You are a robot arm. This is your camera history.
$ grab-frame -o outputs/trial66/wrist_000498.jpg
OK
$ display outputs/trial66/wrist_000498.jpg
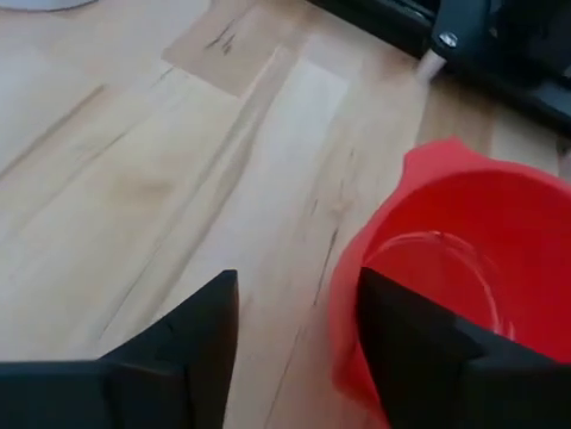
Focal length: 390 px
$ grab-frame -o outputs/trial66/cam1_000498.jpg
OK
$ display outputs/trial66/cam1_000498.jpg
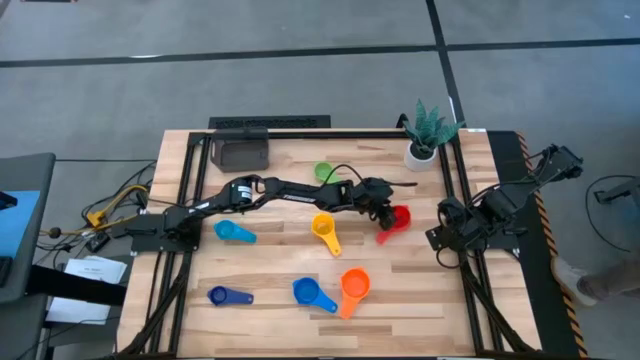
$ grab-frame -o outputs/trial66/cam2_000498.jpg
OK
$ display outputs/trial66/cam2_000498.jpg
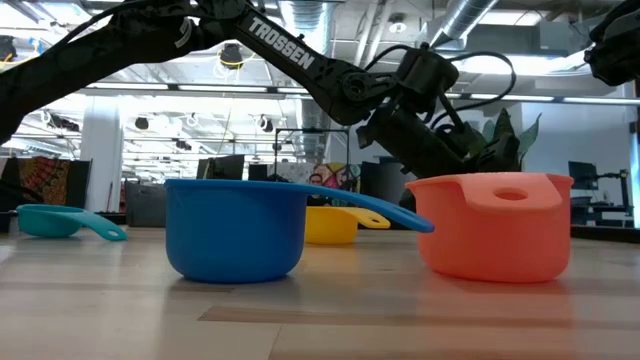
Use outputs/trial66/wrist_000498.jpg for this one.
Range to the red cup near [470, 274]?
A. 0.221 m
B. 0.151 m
B
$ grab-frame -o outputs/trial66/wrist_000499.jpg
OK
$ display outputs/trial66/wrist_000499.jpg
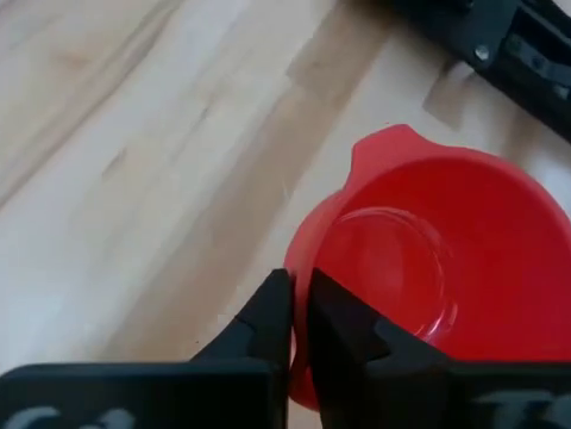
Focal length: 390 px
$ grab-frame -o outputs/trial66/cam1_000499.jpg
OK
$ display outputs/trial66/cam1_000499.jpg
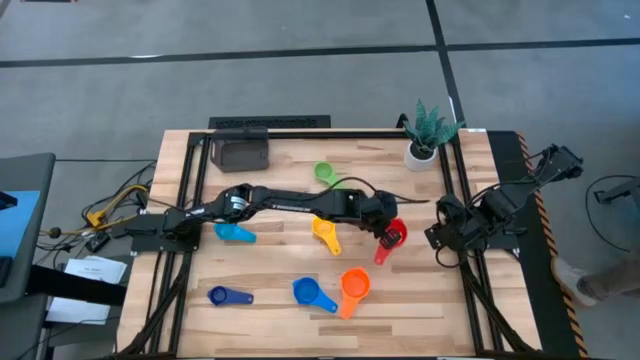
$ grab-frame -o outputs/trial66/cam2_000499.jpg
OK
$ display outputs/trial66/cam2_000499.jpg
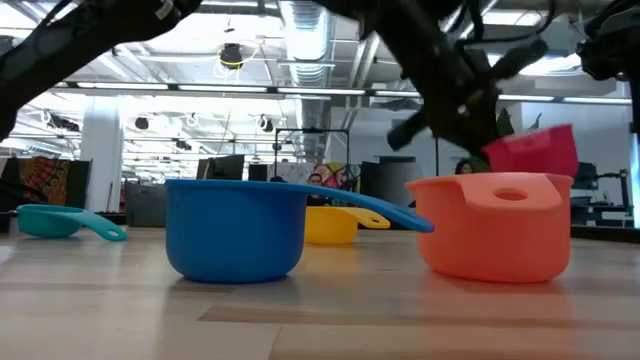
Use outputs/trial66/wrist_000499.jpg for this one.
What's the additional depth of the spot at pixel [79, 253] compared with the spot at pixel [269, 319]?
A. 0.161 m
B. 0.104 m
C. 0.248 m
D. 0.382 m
B
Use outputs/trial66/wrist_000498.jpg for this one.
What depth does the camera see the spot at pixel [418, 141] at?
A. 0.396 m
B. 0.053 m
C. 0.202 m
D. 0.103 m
C
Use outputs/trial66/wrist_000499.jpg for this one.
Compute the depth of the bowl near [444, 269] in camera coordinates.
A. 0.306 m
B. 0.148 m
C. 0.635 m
B
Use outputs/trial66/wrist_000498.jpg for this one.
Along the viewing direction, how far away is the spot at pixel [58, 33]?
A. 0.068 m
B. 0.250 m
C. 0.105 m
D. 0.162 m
D
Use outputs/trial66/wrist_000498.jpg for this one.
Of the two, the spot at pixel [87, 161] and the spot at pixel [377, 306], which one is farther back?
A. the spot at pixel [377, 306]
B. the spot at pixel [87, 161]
B
